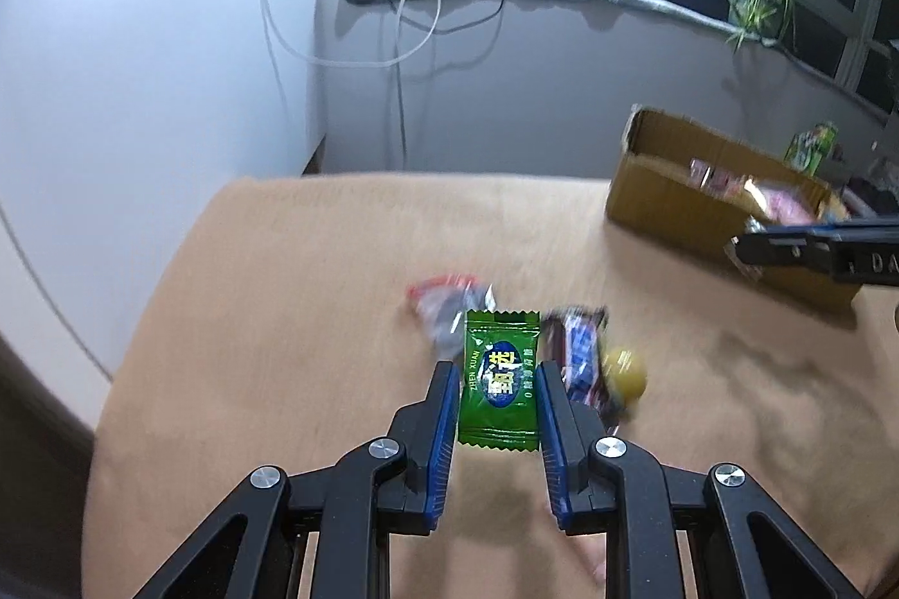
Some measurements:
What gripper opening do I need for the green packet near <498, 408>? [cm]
2.1 centimeters

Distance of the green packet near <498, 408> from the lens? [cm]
10.9 centimeters

